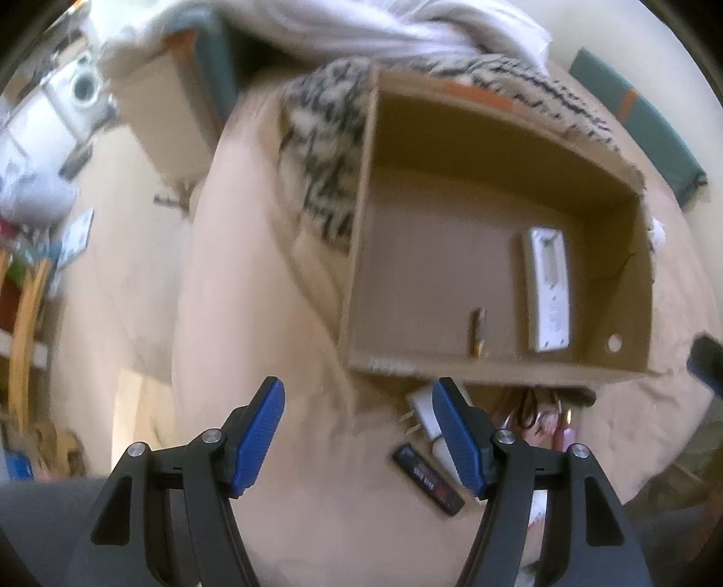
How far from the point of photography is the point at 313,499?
0.614 ft

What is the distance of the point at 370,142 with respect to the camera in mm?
147

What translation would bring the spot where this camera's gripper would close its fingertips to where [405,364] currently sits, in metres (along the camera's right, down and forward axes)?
(0.026, -0.004, 0.016)

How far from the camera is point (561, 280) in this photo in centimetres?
22.8

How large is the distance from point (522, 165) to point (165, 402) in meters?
0.781

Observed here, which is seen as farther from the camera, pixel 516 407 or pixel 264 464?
pixel 516 407

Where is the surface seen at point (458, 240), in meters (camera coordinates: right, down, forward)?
(0.096, -0.063, 0.249)

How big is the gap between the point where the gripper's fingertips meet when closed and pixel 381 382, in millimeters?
98

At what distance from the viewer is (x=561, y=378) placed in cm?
15.2

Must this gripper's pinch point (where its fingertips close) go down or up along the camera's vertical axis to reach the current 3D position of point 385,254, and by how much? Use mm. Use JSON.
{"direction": "up", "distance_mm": 82}

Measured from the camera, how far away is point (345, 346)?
0.463 feet

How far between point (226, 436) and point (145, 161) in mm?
1538

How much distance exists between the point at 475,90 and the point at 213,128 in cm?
42.5

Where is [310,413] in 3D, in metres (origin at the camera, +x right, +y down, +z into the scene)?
(-0.039, 0.086, 0.211)

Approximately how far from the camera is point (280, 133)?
318mm

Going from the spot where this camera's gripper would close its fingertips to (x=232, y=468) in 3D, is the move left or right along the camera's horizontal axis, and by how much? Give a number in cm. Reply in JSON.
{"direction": "left", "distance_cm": 3.5}

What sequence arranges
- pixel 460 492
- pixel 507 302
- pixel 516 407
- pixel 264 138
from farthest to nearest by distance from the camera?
pixel 264 138, pixel 507 302, pixel 516 407, pixel 460 492

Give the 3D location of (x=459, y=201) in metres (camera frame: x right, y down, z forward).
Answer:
(0.101, -0.106, 0.251)

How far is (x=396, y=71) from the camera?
0.841 ft

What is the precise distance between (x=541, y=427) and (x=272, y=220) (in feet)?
1.122

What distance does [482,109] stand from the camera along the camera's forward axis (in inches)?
5.88

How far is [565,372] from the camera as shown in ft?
0.568

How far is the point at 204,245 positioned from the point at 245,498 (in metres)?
0.257

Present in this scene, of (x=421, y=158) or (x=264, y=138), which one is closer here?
(x=421, y=158)

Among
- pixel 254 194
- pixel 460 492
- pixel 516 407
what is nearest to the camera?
pixel 460 492

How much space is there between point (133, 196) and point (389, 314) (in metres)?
1.299

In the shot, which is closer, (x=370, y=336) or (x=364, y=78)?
(x=370, y=336)
